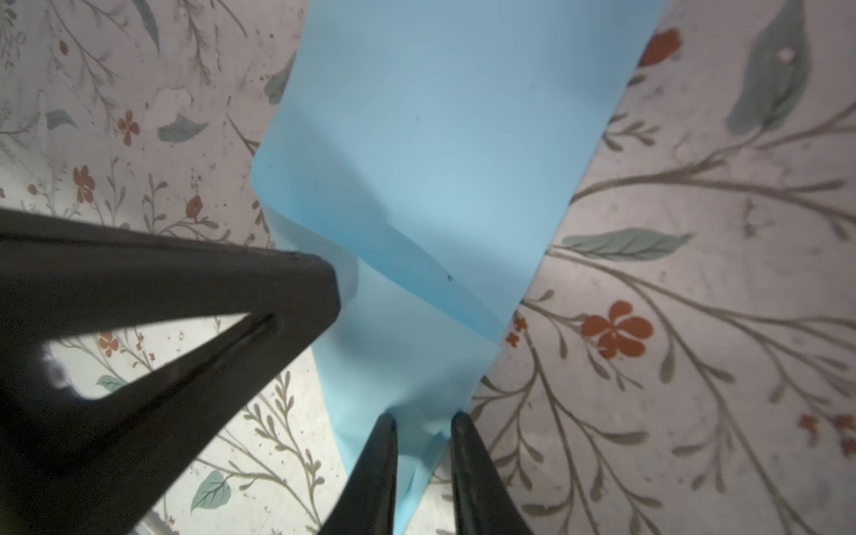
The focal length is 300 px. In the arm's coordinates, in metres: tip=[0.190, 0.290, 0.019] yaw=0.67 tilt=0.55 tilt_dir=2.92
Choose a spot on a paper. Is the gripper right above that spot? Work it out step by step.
Paper: at (432, 138)
Going straight down, the gripper lands at: (431, 418)
Error right in the picture ~ 0.002 m
Error up in the picture ~ 0.086 m
Picture right, in the arm's axes = (cos(yaw), sin(yaw)) = (cos(0.67), sin(0.67)) = (0.784, 0.621)
Picture up, in the arm's axes = (-sin(yaw), cos(yaw)) = (-0.621, 0.784)
Move = error right * picture right + error up * picture up = 0.002 * (0.784, 0.621) + 0.086 * (-0.621, 0.784) = (-0.052, 0.069) m
Target = tip + move = (0.190, 0.290) + (-0.052, 0.069) = (0.138, 0.359) m
Length of the move = sqrt((-0.052)**2 + 0.069**2) = 0.086 m
Lined up (within 0.02 m)? 0.086 >= 0.02, so no
